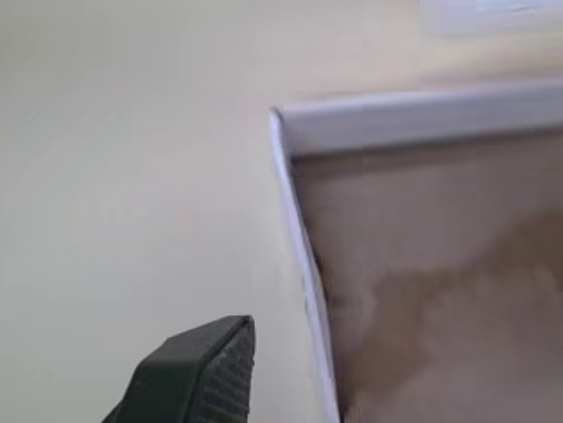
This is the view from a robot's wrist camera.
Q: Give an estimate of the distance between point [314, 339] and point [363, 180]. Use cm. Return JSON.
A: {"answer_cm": 4}
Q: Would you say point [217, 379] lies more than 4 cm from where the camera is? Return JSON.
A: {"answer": true}
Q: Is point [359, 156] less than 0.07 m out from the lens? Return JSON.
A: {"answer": false}
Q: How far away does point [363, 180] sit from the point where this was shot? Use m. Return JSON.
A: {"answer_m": 0.17}
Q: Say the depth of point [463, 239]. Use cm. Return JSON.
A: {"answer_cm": 17}
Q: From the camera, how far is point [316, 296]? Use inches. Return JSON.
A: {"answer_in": 6}
